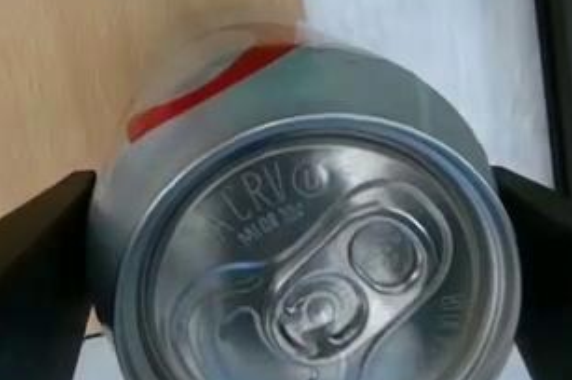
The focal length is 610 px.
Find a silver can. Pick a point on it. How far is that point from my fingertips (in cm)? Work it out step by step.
Where the fingertips would meet: pixel (291, 210), depth ≈ 10.9 cm
Silver can: pixel (306, 276), depth ≈ 8.9 cm
Ahead = object depth − fingertip depth = 8.9 − 10.9 = -2.0 cm
Right of the fingertips ≈ 0.0 cm
Down from the fingertips ≈ 0.6 cm
Total distance = √(ahead² + right² + down²) = √((-2.0)² + 0.0² + 0.6²) = 2.1 cm
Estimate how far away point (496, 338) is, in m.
0.091
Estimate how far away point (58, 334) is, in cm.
8.3
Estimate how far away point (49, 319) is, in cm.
8.0
